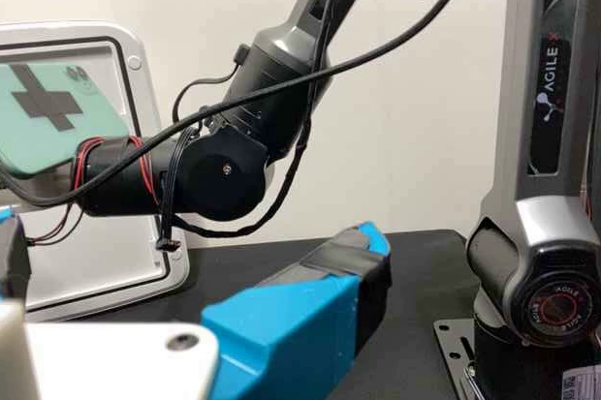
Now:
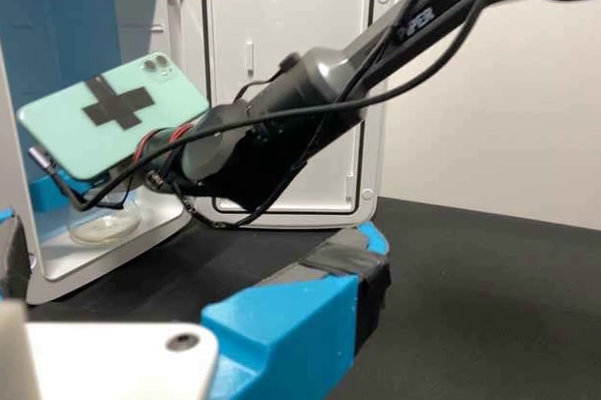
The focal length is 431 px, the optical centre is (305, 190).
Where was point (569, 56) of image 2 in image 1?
[333, 90]
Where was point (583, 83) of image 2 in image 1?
[350, 111]
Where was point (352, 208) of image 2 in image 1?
[163, 273]
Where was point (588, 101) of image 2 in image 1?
[358, 125]
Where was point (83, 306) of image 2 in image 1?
out of view
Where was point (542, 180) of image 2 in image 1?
[343, 200]
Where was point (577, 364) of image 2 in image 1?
[361, 375]
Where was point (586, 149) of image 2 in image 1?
[369, 166]
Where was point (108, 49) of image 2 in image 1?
out of view
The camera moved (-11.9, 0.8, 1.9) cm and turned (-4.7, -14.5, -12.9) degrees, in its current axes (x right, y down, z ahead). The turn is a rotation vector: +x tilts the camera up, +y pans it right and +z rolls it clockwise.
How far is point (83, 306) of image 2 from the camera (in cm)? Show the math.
Same point in image 1: out of view, so can't triangulate
Depth ≈ 44.1 cm
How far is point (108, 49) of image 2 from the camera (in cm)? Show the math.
Same point in image 1: out of view, so can't triangulate
Depth ≈ 54.7 cm
